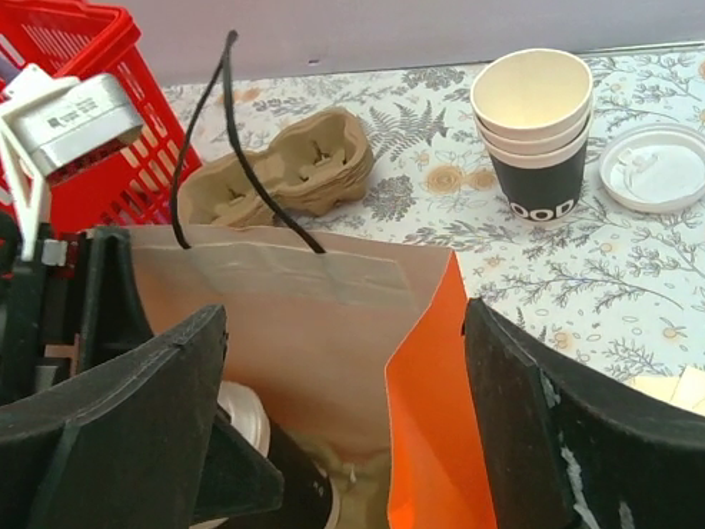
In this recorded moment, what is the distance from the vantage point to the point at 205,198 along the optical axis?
624mm

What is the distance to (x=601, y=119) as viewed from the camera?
1.838ft

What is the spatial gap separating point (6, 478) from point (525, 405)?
0.08 meters

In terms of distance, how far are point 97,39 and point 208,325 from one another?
1.498 feet

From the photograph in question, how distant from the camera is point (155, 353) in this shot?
0.349ft

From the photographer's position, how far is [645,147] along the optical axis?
20.30 inches

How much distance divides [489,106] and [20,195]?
0.34m

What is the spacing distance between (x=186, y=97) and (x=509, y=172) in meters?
0.58

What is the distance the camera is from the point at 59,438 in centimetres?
6.7

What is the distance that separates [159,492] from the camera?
0.10 meters

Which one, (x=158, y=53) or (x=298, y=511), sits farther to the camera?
(x=158, y=53)

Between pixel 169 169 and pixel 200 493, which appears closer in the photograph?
pixel 200 493

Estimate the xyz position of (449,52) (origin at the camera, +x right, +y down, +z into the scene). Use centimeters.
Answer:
(12.3, -26.8, 70.0)

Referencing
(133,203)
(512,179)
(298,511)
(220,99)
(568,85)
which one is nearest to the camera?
(298,511)

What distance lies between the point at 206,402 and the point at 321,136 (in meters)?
0.51

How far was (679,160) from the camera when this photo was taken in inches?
19.42

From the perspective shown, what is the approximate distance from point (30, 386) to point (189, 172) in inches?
18.81

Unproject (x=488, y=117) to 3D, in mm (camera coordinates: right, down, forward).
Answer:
(101, -109, 414)

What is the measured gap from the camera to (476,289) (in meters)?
0.50

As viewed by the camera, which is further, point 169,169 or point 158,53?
point 158,53

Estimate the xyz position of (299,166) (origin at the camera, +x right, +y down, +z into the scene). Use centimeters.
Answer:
(-5.8, -10.8, 61.4)

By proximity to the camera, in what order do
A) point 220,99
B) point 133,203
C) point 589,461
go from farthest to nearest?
1. point 220,99
2. point 133,203
3. point 589,461

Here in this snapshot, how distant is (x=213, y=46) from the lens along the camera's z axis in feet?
2.67
